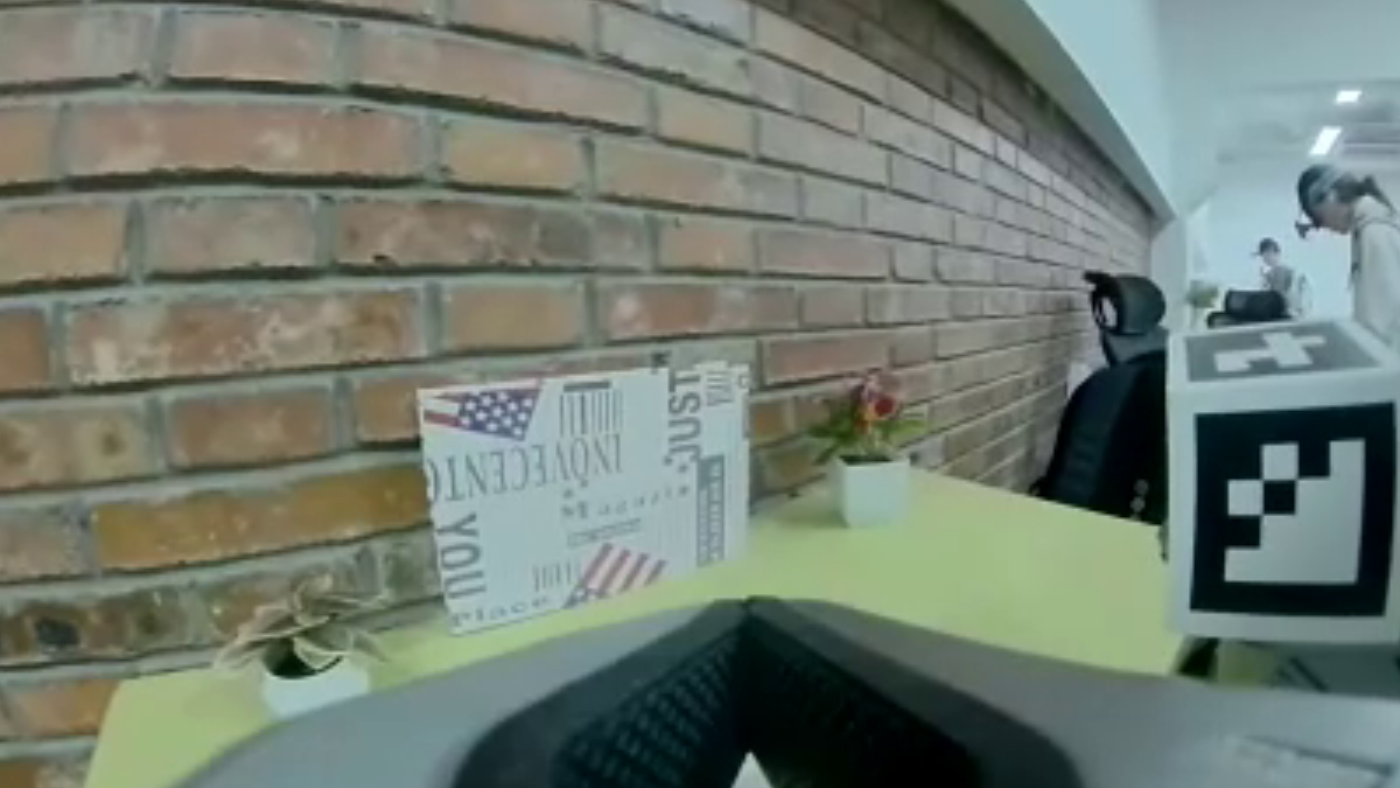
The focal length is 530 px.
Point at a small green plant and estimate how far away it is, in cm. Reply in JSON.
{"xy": [866, 429], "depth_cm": 49.3}
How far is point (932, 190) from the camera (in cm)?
74.5
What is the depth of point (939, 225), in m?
0.765
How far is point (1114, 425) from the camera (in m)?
0.724
